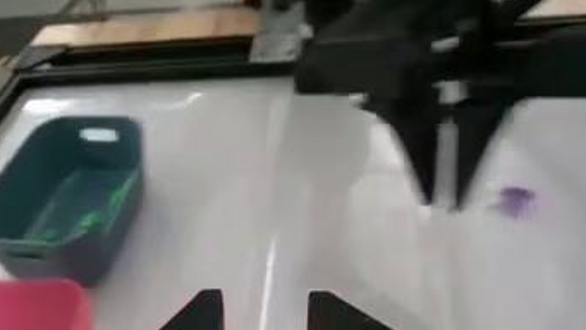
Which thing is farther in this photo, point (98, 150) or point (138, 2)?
point (138, 2)

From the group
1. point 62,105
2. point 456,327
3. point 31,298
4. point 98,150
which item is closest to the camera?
point 31,298

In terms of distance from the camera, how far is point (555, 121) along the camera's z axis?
53.6 centimetres

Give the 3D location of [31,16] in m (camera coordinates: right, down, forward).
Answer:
(-1.427, -0.816, 2.951)

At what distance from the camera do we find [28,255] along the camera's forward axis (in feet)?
1.183

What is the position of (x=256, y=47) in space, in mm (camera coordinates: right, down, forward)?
(-43, -131, 639)

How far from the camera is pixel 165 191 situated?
48.3 centimetres

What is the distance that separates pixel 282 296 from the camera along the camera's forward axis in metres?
0.389

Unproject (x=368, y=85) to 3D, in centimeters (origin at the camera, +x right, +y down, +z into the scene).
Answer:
(3.5, -3.8, 28.4)

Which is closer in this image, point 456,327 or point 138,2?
point 456,327

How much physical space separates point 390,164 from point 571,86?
23.3 cm

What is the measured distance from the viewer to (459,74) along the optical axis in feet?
1.021

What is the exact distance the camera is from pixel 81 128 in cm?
48.3

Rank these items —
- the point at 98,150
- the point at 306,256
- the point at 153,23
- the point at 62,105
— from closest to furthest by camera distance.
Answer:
the point at 306,256
the point at 98,150
the point at 62,105
the point at 153,23

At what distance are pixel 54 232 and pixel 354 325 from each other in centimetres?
41.1

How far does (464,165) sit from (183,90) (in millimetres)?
366

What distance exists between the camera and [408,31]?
261 mm

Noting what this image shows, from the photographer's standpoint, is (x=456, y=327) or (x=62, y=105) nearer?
(x=456, y=327)

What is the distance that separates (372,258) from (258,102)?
236 millimetres

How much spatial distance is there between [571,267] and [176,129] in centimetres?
36.0

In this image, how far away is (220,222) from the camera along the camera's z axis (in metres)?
0.448

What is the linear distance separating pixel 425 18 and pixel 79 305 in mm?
239

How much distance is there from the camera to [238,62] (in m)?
0.623
